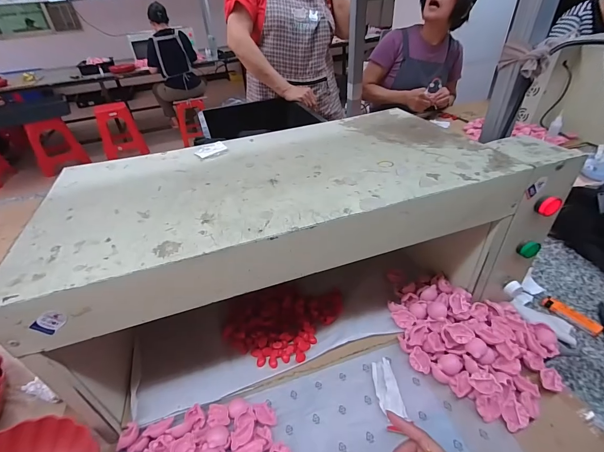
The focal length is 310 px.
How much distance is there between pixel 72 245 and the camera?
30.9 centimetres

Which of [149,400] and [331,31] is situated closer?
[149,400]

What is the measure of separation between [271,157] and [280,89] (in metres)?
0.844

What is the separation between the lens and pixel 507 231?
1.450 feet

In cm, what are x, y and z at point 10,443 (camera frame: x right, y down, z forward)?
(-38.4, 28.6, 39.0)

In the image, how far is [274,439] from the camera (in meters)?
0.404

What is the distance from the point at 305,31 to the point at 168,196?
1045 mm

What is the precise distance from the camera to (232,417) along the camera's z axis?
41.9 cm

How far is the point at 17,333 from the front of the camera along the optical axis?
0.266m

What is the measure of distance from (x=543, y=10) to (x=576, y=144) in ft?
3.279

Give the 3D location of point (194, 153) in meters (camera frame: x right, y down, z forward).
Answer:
(-0.173, -0.115, 0.484)

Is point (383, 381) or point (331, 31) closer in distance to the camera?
point (383, 381)

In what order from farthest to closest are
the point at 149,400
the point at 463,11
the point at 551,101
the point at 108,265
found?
1. the point at 463,11
2. the point at 551,101
3. the point at 149,400
4. the point at 108,265

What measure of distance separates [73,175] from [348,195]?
0.402 metres

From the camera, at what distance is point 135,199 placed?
0.376 metres

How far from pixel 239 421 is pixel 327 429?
11.8 cm

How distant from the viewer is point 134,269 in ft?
0.899

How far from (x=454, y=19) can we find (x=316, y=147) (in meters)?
1.332

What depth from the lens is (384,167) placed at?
0.399 meters

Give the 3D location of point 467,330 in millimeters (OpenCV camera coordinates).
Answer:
(242, 154, 466)

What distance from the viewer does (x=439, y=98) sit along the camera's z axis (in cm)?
137.9

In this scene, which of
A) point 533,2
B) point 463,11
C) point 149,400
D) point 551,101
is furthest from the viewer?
point 463,11
